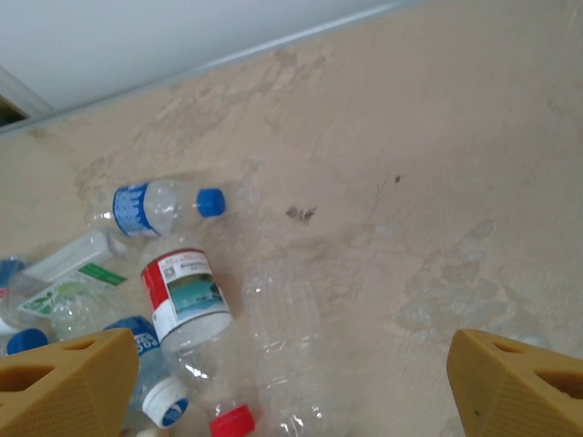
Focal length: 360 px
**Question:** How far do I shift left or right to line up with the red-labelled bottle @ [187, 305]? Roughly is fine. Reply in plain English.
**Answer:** The horizontal offset in the image from the tool tip to the red-labelled bottle @ [187, 305] is 8 centimetres left.

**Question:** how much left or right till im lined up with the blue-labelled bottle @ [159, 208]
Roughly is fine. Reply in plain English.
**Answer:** The side-to-side move that centers the gripper on the blue-labelled bottle @ [159, 208] is 14 centimetres left.

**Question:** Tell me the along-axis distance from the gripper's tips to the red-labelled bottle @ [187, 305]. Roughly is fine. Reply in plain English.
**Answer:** To be level with the red-labelled bottle @ [187, 305], the gripper must still advance 15 centimetres.

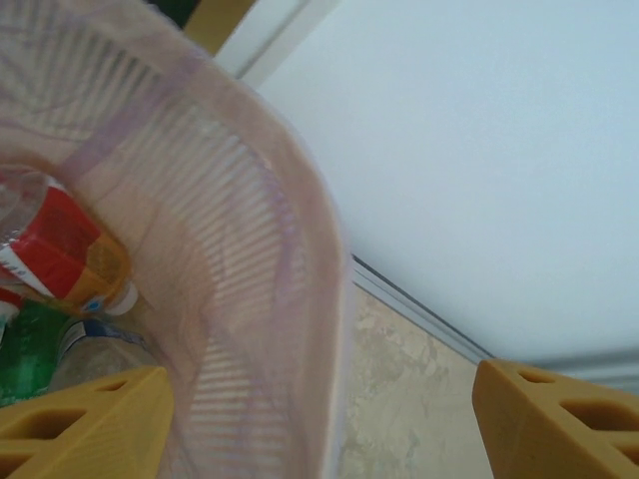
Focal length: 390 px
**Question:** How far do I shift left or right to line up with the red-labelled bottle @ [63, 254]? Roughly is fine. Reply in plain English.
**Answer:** The horizontal offset in the image from the tool tip to the red-labelled bottle @ [63, 254] is 14 centimetres left.

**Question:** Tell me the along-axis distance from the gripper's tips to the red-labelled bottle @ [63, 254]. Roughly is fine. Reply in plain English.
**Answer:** To be level with the red-labelled bottle @ [63, 254], the gripper must still advance 12 centimetres.

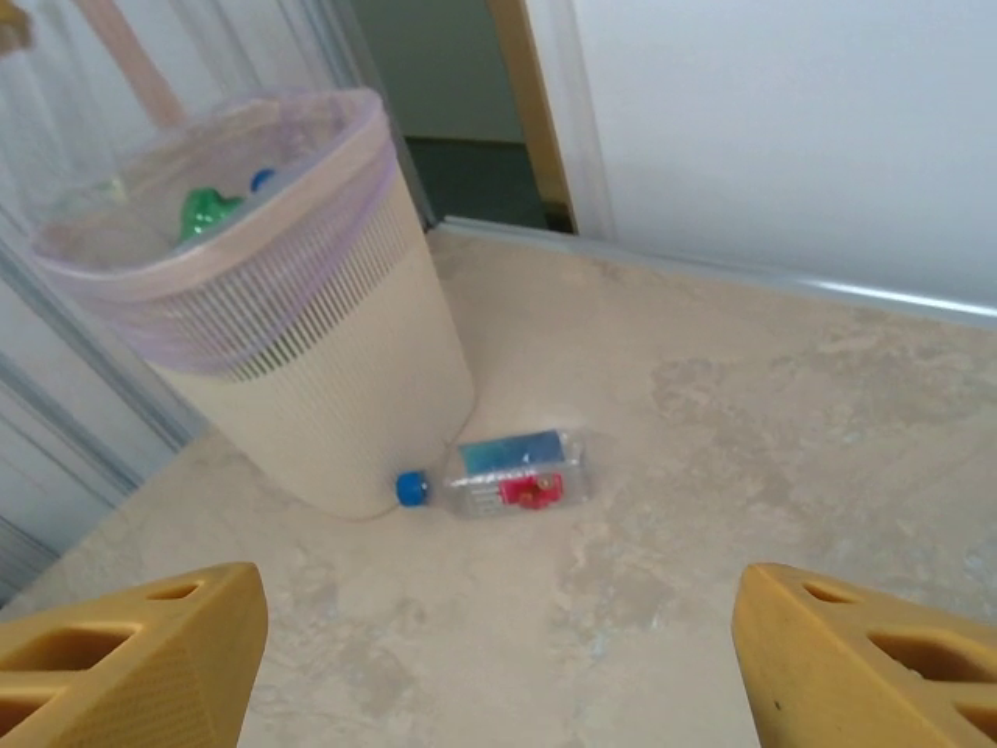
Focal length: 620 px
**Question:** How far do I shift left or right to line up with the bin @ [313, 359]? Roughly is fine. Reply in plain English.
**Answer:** The horizontal offset in the image from the tool tip to the bin is 13 centimetres left.

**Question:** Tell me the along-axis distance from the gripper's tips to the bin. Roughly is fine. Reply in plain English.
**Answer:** To be level with the bin, the gripper must still advance 32 centimetres.

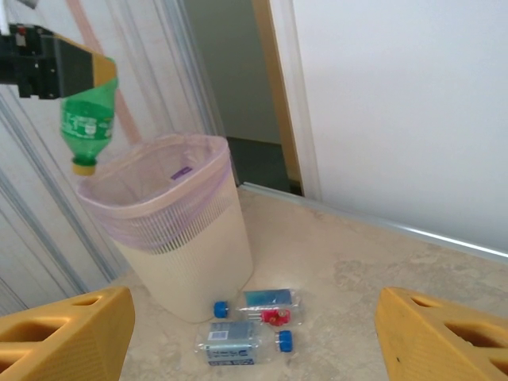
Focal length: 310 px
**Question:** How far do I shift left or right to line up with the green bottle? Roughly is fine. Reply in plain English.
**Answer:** The horizontal offset in the image from the tool tip to the green bottle is 20 centimetres left.

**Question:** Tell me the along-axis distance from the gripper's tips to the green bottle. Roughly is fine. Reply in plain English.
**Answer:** To be level with the green bottle, the gripper must still advance 30 centimetres.

